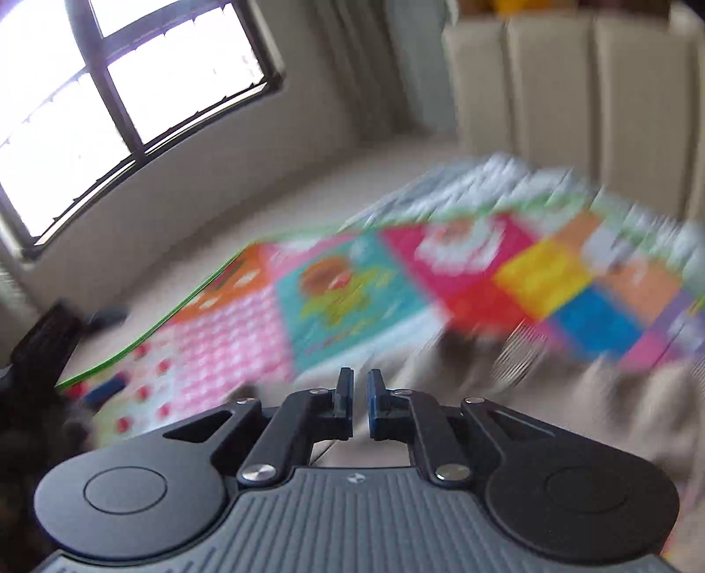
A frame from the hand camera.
the spot at pixel (330, 202) z distance from camera: 99.5cm
the spot at pixel (285, 438) depth (from camera): 7.0cm
the spot at pixel (234, 177) distance from the spot at pixel (287, 415): 133.5cm
Distance (the spot at pixel (313, 219), the spot at pixel (378, 37)): 90.5cm
the spot at pixel (234, 177) camera depth: 121.1cm
